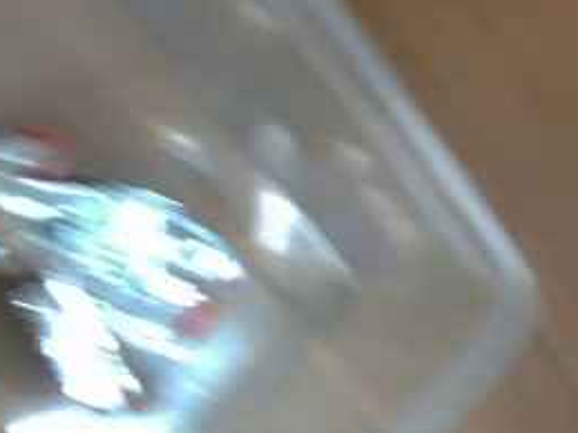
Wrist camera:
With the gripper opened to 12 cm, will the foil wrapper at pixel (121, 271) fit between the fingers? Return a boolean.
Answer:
True
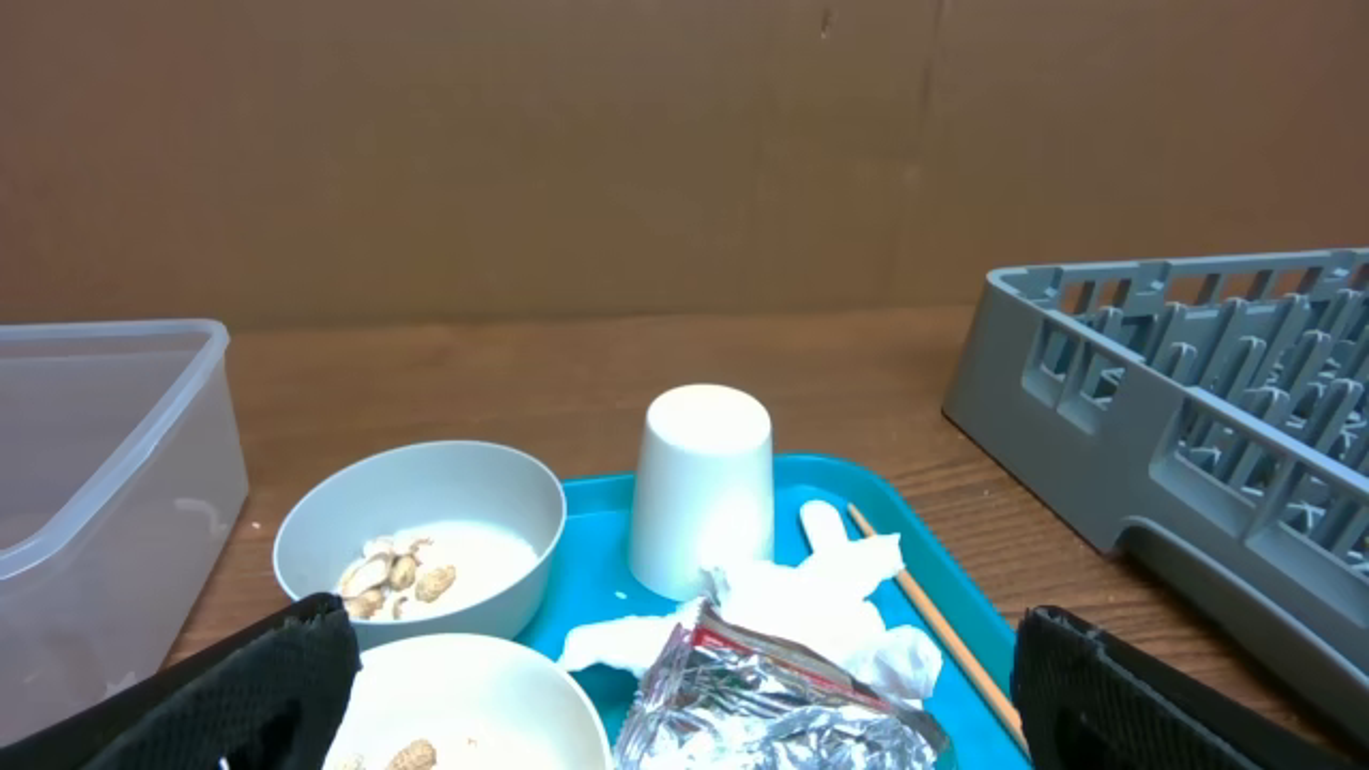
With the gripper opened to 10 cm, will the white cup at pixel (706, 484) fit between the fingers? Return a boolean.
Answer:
True
